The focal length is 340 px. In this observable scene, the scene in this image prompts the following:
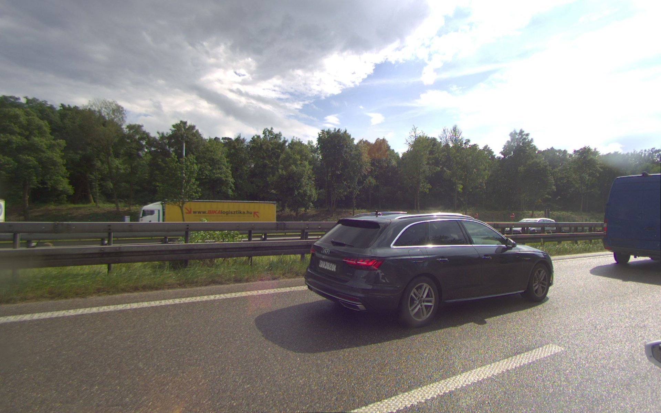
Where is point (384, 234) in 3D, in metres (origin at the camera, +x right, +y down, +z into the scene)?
(0.66, 0.32, 4.36)

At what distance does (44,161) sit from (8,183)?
14.5ft

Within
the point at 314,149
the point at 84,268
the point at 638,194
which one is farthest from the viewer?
the point at 314,149

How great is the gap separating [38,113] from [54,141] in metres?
14.9

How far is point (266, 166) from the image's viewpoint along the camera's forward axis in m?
58.4

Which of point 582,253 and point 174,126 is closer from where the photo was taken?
point 582,253

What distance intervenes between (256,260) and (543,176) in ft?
242

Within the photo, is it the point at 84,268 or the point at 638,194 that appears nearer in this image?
the point at 84,268

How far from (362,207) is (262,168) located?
21.5m

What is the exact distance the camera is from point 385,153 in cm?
7508

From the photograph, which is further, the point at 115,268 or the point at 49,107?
the point at 49,107

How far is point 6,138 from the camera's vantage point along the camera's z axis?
1585 inches

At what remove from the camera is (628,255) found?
9776 millimetres

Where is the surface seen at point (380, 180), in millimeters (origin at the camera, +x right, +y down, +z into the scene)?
(11125, -6492, 79968)

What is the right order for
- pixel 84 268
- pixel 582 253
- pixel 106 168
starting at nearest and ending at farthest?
pixel 84 268 < pixel 582 253 < pixel 106 168

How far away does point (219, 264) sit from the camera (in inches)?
270

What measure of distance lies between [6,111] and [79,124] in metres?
11.7

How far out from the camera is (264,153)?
60060 mm

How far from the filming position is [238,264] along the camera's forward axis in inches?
277

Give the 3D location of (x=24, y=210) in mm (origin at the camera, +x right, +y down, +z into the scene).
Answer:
(-39359, 208, 43198)

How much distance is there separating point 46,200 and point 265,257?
220 feet

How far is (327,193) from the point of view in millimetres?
65927

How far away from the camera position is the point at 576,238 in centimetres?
1526
